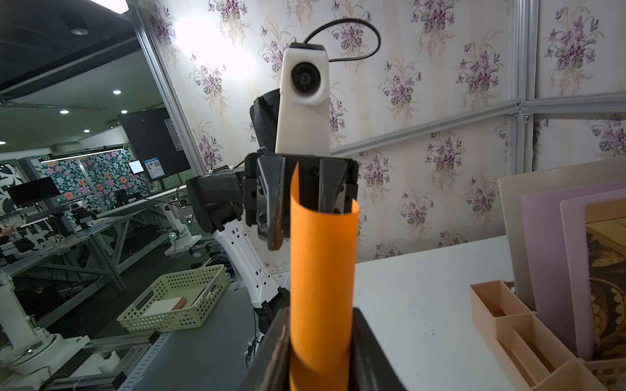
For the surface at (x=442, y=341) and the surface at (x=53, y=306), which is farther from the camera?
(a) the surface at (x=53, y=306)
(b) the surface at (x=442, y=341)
(a) the surface at (x=53, y=306)
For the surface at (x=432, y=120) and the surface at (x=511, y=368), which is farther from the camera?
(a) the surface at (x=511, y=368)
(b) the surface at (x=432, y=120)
(b) the surface at (x=432, y=120)
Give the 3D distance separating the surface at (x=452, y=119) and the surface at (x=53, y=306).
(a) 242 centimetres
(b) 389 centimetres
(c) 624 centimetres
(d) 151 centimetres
(b) 389 centimetres
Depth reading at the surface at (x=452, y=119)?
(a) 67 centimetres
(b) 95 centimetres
(a) 67 centimetres
